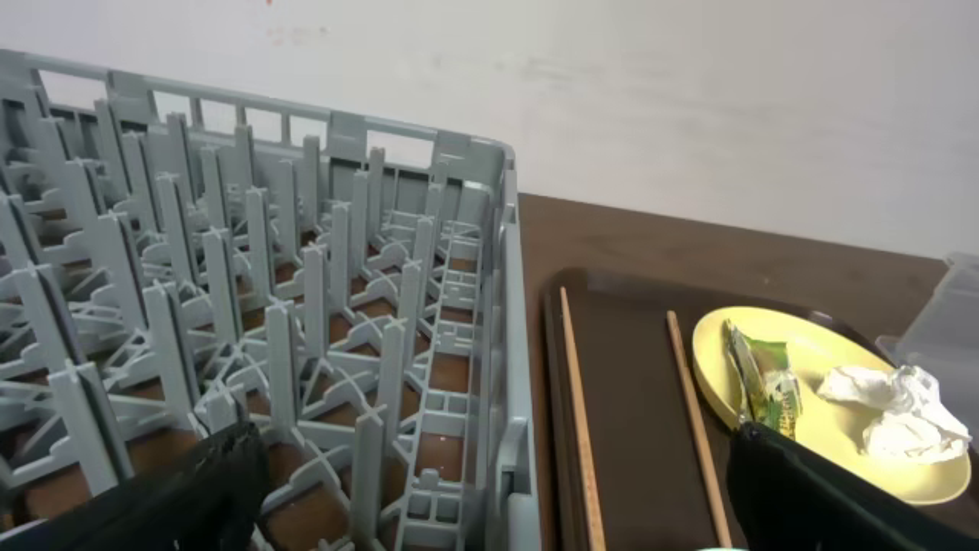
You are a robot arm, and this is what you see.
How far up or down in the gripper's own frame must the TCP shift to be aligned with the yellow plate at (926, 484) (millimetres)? Go 185mm down.
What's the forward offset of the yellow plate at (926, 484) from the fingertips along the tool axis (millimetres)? Approximately 154mm.
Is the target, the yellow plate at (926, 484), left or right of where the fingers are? I'm going with right.
